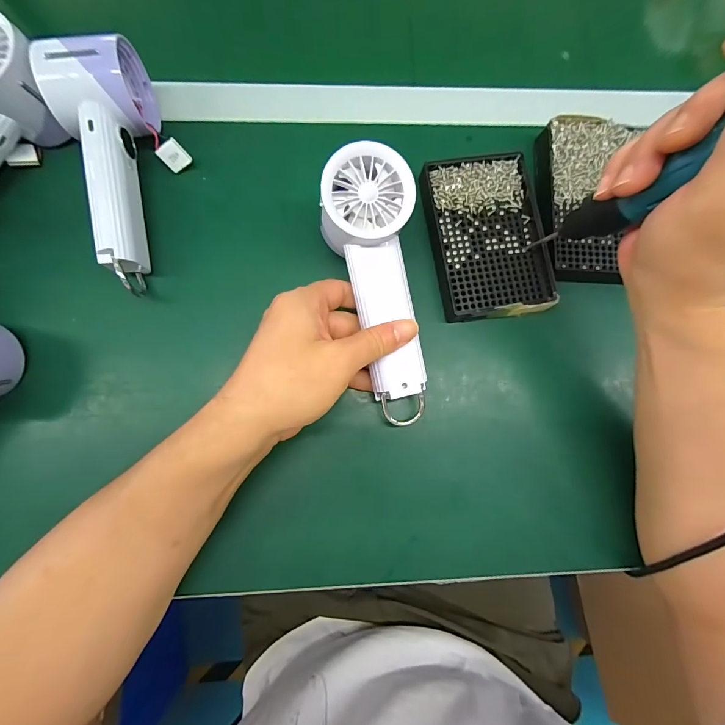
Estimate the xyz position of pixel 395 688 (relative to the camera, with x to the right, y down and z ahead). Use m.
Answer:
(0.028, 0.272, 0.296)

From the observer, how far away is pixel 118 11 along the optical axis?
743 mm

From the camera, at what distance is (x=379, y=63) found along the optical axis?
1.07 m

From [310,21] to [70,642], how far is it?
1.36 metres

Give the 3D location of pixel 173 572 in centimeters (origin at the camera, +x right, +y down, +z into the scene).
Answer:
(-11.9, 13.1, 22.1)

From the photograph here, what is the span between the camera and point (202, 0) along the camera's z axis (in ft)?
2.80

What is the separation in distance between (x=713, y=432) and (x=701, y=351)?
53 mm

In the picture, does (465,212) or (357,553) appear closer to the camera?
(357,553)

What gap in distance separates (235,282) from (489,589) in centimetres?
44.7

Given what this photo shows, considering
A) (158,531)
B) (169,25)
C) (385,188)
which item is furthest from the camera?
(169,25)

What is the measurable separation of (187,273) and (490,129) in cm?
30.4

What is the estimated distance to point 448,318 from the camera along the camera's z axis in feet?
0.98

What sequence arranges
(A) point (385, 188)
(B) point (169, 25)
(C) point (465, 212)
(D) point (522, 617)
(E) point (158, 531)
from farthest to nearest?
(B) point (169, 25) > (D) point (522, 617) > (C) point (465, 212) > (A) point (385, 188) > (E) point (158, 531)

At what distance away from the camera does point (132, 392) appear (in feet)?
0.91

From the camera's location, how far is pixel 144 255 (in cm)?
28.2

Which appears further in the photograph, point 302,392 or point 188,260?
point 188,260

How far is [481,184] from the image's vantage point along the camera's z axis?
1.000ft

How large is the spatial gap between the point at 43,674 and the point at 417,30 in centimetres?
142.0

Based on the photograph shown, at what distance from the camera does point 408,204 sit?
0.790 ft

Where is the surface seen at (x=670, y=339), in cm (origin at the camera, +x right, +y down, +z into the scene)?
(18.0, -1.4, 20.7)

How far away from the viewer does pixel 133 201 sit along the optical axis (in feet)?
0.91

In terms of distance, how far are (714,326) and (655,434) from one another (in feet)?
0.27

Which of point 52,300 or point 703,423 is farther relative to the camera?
point 52,300
